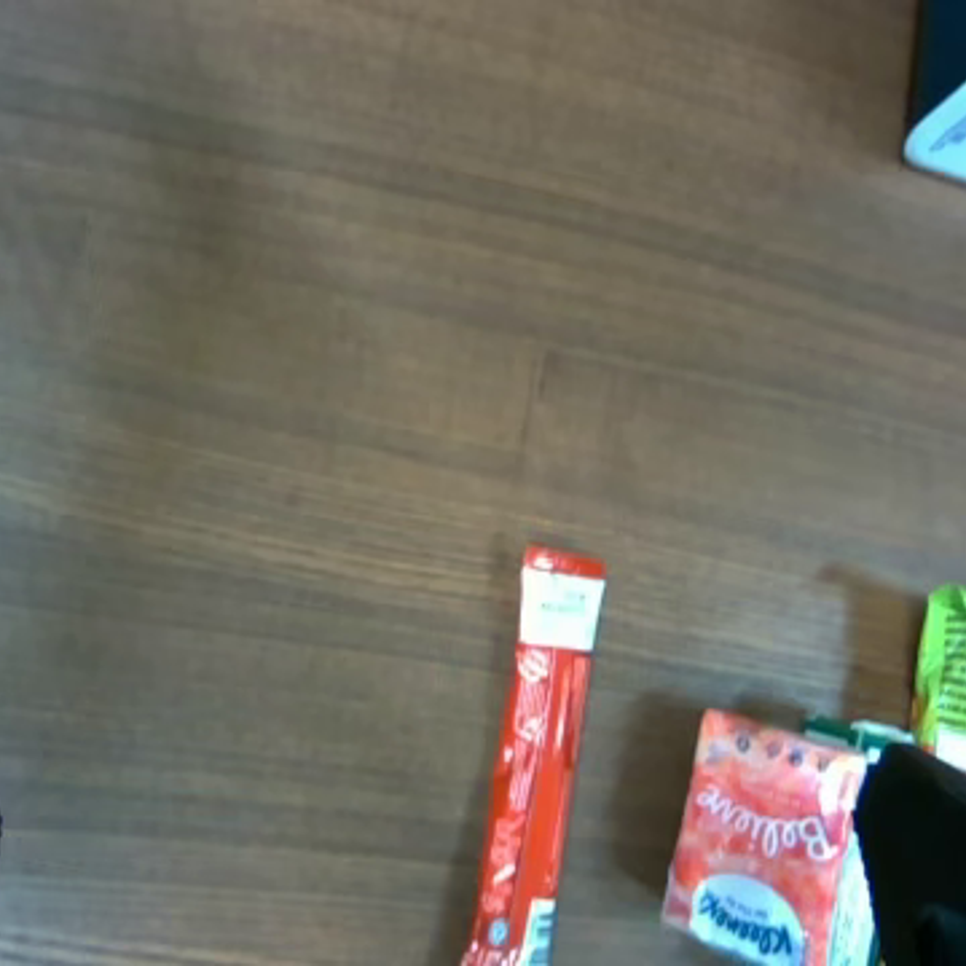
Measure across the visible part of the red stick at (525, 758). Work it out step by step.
Physical size ≈ 2.7 cm
Opposite edges: (498, 755), (575, 766)
Size in pixels = √((575 - 498)² + (766 - 755)²) = 78 px
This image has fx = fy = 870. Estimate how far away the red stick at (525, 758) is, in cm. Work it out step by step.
Distance from the camera = focal length · physical size / size in pixels = 870 · 2.7 / 78 = 30.1 cm
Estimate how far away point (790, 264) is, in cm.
34.6
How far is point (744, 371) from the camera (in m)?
0.337
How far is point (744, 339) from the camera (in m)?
0.338
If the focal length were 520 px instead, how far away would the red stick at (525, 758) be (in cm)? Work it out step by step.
Distance from the camera = focal length · physical size / size in pixels = 520 · 2.7 / 78 = 18.0 cm
